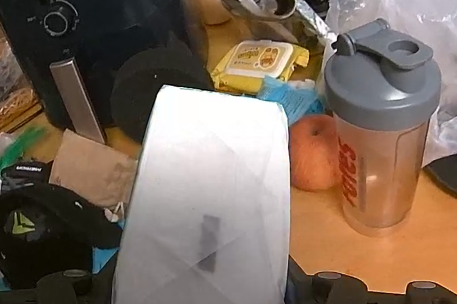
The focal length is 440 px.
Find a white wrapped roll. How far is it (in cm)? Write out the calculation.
Location: (208, 206)
Edges: (124, 226), (289, 236)
Size in the image = sqrt((289 - 124)^2 + (236 - 226)^2) = 165 px
True size: about 4.4 cm
Depth = focal length * true size / size in the image = 440 * 4.4 / 165 = 11.7 cm
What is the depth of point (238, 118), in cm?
13.0
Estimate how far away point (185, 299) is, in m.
0.104
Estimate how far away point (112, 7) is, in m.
0.486
